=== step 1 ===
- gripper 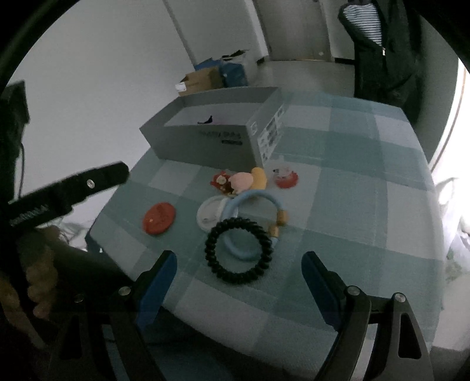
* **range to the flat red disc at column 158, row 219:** 184 millimetres
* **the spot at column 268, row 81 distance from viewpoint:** 1409 millimetres
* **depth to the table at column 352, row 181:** 152 millimetres
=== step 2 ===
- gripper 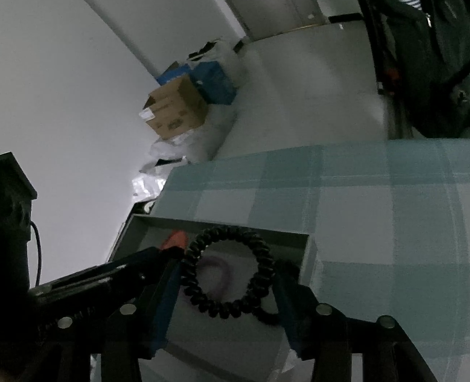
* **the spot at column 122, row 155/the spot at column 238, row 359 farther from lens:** the spot at column 122, row 155
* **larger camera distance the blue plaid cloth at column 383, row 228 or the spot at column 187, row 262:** the blue plaid cloth at column 383, row 228
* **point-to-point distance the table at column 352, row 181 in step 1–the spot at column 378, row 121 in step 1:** 146 millimetres
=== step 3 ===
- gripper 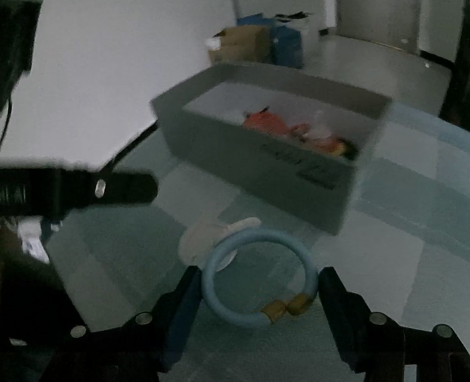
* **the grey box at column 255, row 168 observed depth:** 157 millimetres
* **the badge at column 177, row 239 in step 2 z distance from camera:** 170 millimetres
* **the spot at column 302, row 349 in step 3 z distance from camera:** 103 millimetres
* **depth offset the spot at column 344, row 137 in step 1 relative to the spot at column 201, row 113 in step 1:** -82 millimetres
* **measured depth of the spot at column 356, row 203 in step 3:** 158 millimetres
